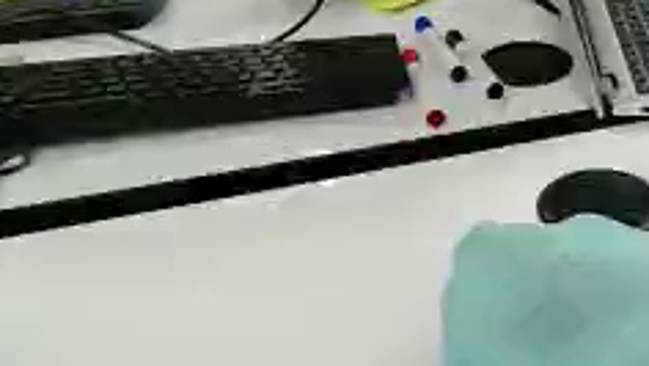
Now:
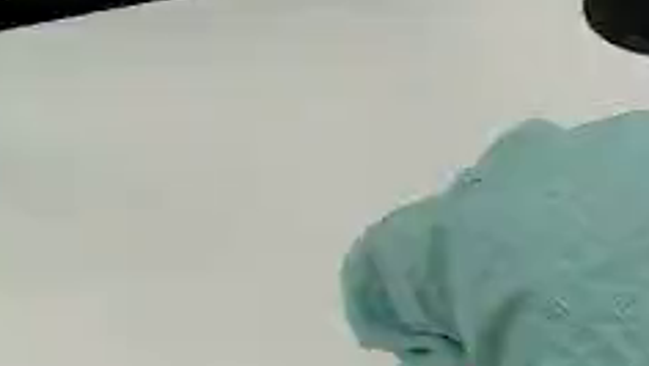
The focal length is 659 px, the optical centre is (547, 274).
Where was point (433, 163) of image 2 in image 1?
[395, 347]
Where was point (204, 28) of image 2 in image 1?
[198, 232]
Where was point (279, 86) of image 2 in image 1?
[259, 281]
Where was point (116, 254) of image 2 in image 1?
out of view
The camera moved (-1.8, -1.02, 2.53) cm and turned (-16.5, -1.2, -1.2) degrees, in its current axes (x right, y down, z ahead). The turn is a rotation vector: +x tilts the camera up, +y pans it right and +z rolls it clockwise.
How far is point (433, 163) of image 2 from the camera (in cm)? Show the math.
In image 1: (395, 347)
Lens distortion: small
Without the rotation = (395, 347) rotated by (16.5, 1.2, 1.2) degrees = (409, 153)
Disparity in x = 409 - 433 = -24 px
Pixels from centre = 409 - 547 = -138 px
Depth = (focal length * move right - pixels from centre * move ahead) / disparity = (659 * (-1.8) - (-138) * 2.53) / (-24) = (-1186.2 - (-349.14)) / (-24) = -837.06 / (-24) = 34.9 cm
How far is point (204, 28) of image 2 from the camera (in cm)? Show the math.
In image 1: (198, 232)
Lens distortion: small
Without the rotation = (198, 232) rotated by (16.5, 1.2, 1.2) degrees = (197, 26)
Disparity in x = 197 - 204 = -7 px, too small to triangulate
Estimated depth ~ 40.3 cm
